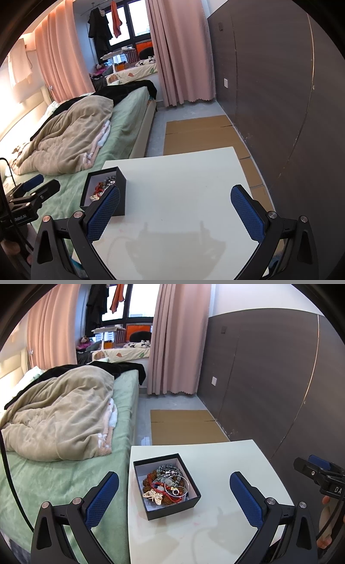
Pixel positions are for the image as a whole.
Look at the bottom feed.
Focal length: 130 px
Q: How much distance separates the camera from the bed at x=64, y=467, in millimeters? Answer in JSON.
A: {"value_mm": 273}
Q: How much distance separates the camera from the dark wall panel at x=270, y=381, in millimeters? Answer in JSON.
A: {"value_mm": 636}
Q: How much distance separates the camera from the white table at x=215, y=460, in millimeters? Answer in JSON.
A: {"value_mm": 366}
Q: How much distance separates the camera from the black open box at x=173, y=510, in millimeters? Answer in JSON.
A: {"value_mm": 220}
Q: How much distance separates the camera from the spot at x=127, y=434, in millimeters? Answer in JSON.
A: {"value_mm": 456}
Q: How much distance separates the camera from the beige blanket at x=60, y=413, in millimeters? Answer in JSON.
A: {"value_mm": 361}
